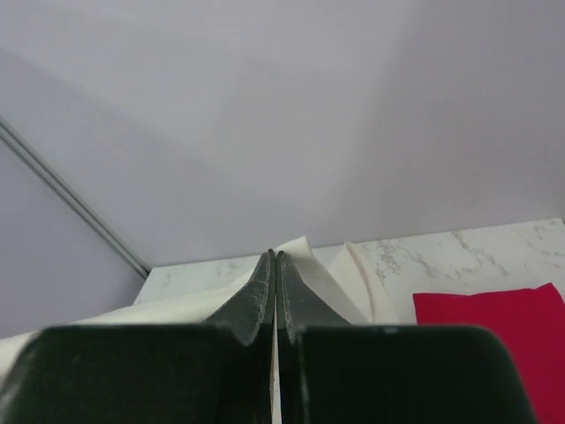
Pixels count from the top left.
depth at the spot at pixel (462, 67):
54.2 centimeters.
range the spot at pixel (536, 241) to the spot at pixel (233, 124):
65.2 centimeters.
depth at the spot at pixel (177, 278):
104.3 centimeters.
